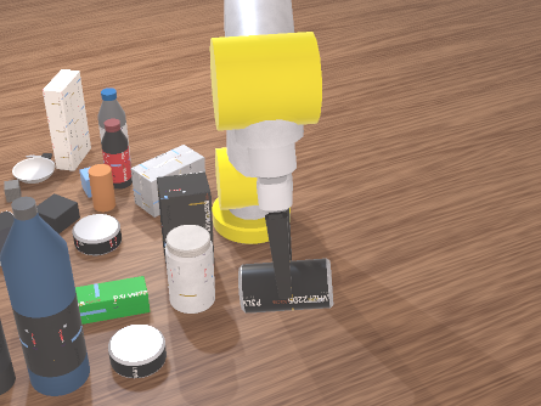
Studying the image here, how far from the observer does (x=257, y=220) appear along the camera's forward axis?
1.440m

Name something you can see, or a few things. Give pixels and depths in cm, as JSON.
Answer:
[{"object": "can", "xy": [96, 235], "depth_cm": 140.3}]

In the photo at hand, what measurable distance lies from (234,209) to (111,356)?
38.5 cm

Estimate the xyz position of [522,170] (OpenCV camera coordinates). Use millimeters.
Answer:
(507, -65, 1639)

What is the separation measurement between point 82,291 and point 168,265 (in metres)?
0.150

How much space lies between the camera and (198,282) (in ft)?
4.105

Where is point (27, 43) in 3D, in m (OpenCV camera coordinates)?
(-0.654, -0.430, 2.144)

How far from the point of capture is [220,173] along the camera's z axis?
4.523ft

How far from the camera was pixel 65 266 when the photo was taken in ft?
3.445

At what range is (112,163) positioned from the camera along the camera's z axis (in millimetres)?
1546

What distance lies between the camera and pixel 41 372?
44.23 inches

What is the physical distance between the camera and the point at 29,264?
1015 millimetres

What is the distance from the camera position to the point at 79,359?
1.142 meters
